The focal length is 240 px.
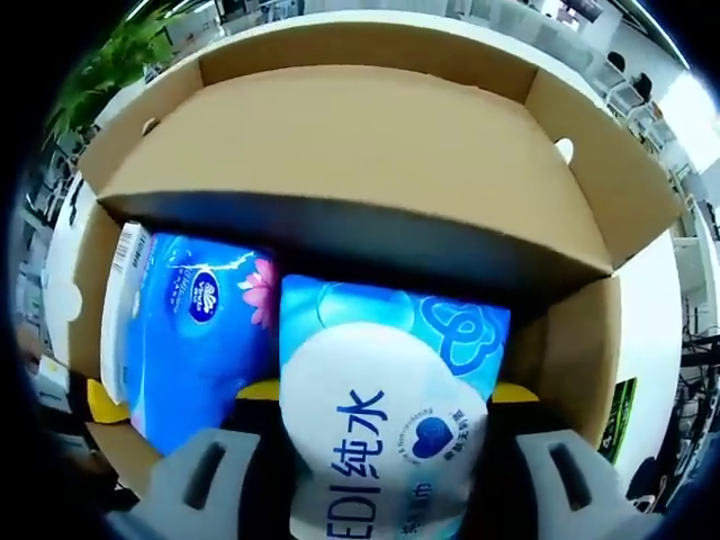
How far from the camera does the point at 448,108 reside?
0.096 m

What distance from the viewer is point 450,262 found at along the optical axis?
0.250 ft

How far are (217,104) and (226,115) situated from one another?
37mm

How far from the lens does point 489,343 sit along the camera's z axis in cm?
7.9

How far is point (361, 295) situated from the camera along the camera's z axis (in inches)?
3.27

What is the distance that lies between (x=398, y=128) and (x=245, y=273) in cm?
8.5

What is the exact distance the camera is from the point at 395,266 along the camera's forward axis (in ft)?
0.280

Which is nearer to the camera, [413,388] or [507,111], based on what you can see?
[413,388]

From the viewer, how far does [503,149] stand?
82mm

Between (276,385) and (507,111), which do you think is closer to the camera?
(276,385)

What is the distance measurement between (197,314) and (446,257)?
0.332 feet

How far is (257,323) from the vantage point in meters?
0.086

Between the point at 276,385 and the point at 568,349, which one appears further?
the point at 276,385

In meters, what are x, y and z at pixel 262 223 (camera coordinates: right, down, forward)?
(-0.040, -0.019, 0.077)

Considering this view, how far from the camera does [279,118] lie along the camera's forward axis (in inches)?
3.25

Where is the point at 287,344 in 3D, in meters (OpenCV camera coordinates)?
(-0.032, 0.025, 0.080)

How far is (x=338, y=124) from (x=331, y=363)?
0.298 feet
